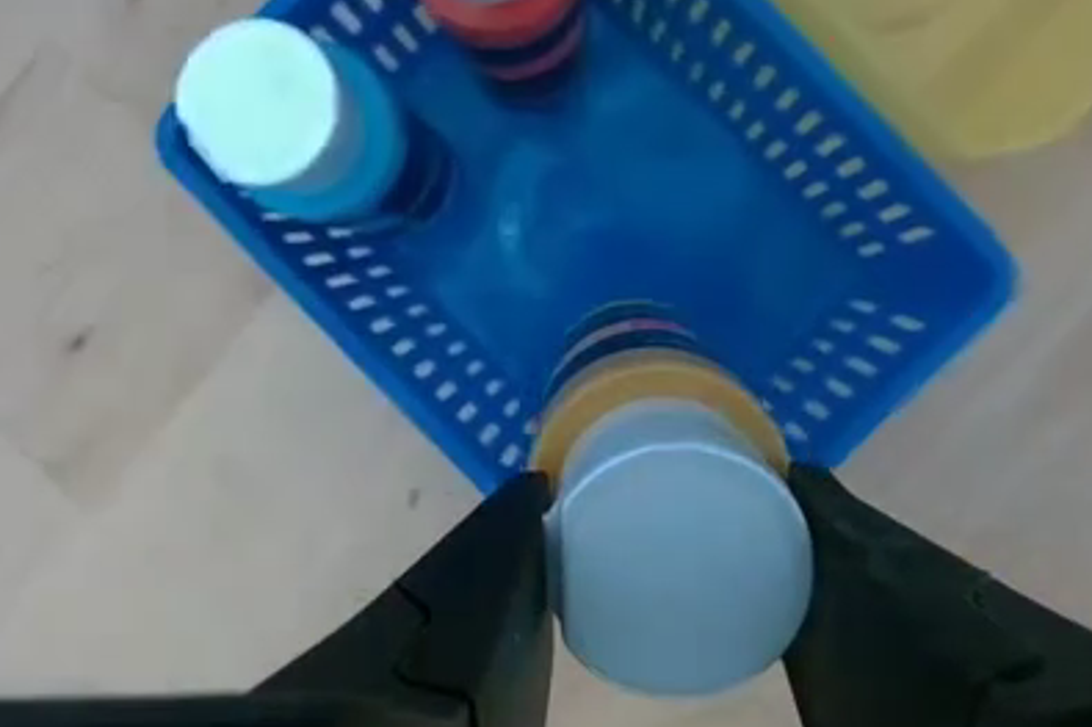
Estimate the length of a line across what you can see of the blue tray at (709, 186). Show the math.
Actual size ≈ 11.3 cm
Opposite edges: (391, 396), (776, 11)
Apparent size = sqrt((776 - 391)^2 + (396 - 11)^2) = 544 px
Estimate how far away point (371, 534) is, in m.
0.253
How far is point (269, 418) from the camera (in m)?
0.252
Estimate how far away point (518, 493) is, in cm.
9.7
